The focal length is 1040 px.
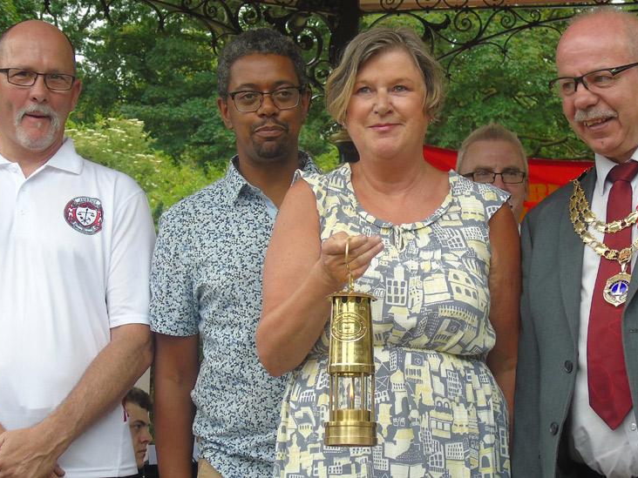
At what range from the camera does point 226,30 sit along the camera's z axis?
6261mm

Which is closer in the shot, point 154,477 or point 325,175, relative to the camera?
point 325,175

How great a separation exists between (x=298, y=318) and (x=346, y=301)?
27cm

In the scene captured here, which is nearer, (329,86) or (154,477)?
(329,86)

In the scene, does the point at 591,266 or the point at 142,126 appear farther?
the point at 142,126

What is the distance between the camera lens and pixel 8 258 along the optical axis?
12.3 feet

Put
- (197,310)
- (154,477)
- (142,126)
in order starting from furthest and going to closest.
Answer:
(142,126) > (154,477) > (197,310)

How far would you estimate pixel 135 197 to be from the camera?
4.06 m

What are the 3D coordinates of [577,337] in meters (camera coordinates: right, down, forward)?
(0.83, 0.32, 3.32)

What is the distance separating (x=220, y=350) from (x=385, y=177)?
883 mm

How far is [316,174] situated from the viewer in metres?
3.60

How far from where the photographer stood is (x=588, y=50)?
3449mm

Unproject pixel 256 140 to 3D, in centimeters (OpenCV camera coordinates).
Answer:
(-24, -39, 409)

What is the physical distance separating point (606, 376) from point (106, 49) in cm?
1225

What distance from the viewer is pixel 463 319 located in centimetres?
327

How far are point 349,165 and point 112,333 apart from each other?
3.56 feet

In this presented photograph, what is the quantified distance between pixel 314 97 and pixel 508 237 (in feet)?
17.9

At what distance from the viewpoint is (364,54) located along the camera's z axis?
3.46 metres

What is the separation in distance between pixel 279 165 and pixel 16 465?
58.8 inches

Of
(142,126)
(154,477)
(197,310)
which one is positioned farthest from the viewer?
(142,126)

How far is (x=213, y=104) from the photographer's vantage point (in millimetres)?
13787

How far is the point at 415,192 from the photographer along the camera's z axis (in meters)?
3.54

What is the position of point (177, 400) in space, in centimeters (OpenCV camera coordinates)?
(-54, 61, 398)
